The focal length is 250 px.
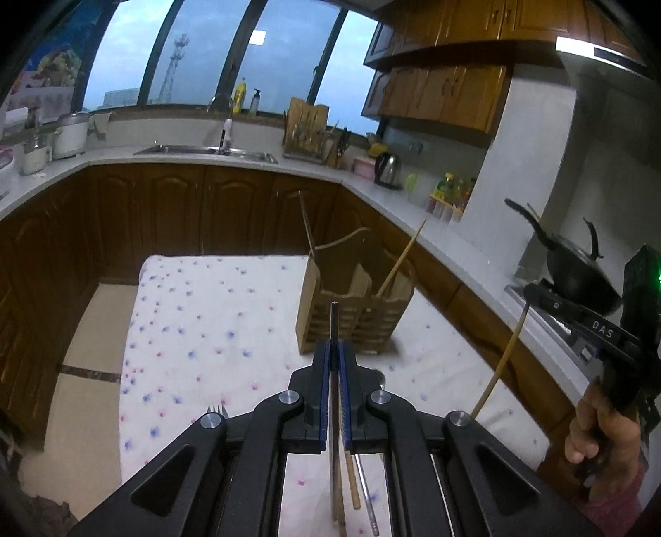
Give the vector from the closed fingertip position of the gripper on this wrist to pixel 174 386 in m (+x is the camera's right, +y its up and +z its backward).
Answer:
(-0.215, -0.115, -0.157)

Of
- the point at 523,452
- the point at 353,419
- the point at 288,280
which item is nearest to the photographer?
the point at 353,419

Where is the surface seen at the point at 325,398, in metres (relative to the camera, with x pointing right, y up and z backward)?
(-0.002, -0.041, -0.082)

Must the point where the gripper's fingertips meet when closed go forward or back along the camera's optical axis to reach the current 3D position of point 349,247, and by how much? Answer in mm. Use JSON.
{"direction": "forward", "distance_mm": 285}

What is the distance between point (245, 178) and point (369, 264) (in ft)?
3.097

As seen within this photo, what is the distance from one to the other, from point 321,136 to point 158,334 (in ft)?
5.280

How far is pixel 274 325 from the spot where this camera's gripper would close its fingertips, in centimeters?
34.0

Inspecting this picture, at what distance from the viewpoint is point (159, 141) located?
126.8 cm

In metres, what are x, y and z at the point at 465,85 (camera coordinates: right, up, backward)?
(0.679, 0.976, -0.945)

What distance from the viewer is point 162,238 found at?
113.3cm

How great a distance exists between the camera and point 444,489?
51 mm

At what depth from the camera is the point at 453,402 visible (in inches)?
13.60

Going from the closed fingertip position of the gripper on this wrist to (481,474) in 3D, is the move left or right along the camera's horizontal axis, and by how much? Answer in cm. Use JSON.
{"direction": "right", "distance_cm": 3.7}

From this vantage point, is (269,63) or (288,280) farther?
(269,63)

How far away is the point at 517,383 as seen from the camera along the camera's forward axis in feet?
1.570

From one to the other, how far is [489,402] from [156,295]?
0.632 m

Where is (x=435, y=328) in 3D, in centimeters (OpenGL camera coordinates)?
(21.2, -10.7, -51.0)

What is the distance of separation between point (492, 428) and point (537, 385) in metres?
0.239

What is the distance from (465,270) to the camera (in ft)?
2.392

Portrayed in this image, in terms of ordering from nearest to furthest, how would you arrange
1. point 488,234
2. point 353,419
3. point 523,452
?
point 353,419 → point 523,452 → point 488,234

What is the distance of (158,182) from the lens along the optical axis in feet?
3.214

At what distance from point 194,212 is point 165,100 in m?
1.014

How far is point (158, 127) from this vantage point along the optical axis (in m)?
1.221

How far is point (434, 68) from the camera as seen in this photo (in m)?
1.112

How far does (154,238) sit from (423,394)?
1.356 metres

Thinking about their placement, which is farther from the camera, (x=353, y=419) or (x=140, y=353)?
(x=140, y=353)

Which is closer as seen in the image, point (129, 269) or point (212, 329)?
point (212, 329)
